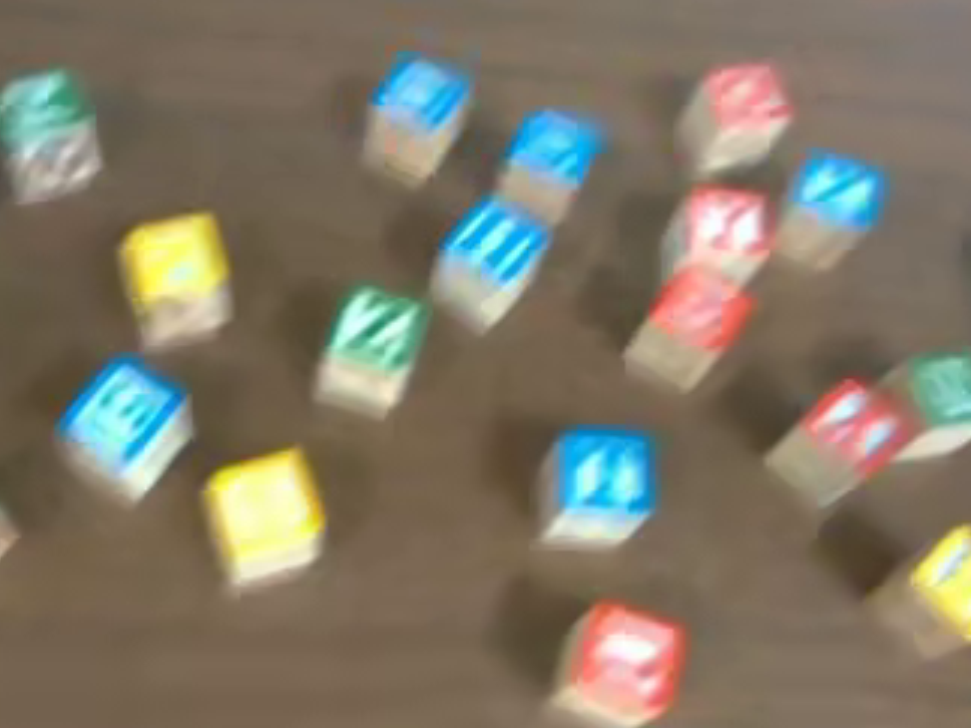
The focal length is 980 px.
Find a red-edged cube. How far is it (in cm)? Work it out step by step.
Location: (620, 663)
Endpoints: (564, 655), (678, 683)
Size in pixels = sqrt((678 - 564)**2 + (683 - 655)**2) = 117 px
Real size ~ 3.7 cm
Depth = focal length * real size / size in pixels = 980 * 3.7 / 117 = 31.0 cm
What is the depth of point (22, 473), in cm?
35.3
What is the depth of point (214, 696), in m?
0.33
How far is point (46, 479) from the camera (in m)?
0.35
